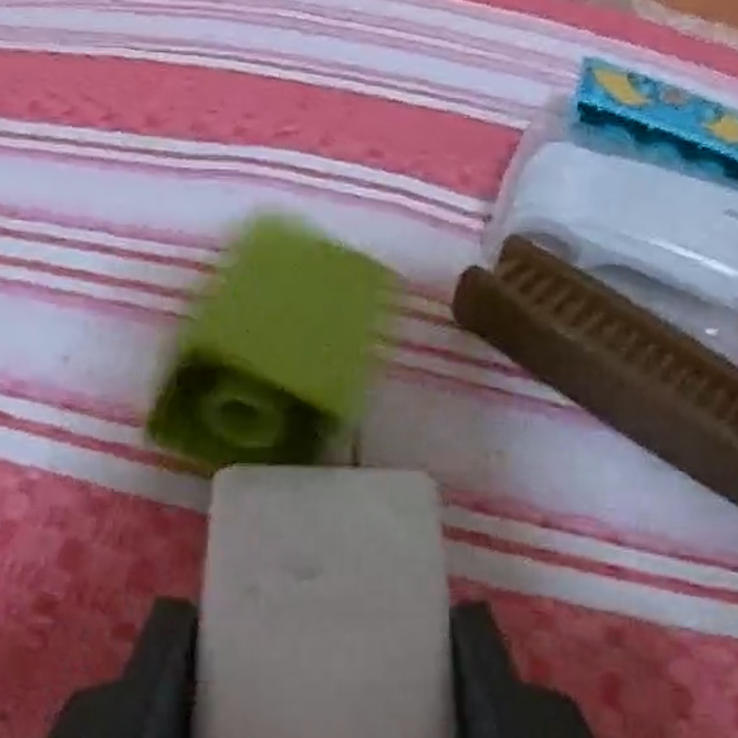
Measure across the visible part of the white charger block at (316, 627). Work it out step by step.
Actual size ≈ 3.5 cm
Opposite edges: (199, 627), (448, 627)
Apparent size = 448 - 199 = 249 px
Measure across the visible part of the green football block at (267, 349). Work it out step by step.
Actual size ≈ 3.0 cm
Opposite edges: (187, 320), (366, 387)
Apparent size = sqrt((366 - 187)^2 + (387 - 320)^2) = 191 px
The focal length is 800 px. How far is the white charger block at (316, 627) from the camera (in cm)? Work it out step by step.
Distance from the camera = focal length * actual size / apparent size = 800 * 3.5 / 249 = 11.2 cm
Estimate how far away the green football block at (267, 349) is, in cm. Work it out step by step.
Distance from the camera = focal length * actual size / apparent size = 800 * 3.0 / 191 = 12.6 cm
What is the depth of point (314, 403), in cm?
12.5
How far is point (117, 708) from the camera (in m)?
0.089
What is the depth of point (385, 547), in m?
0.117
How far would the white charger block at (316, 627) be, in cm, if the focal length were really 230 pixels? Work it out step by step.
Distance from the camera = focal length * actual size / apparent size = 230 * 3.5 / 249 = 3.2 cm
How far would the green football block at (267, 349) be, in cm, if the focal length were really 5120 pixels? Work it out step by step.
Distance from the camera = focal length * actual size / apparent size = 5120 * 3.0 / 191 = 80.4 cm
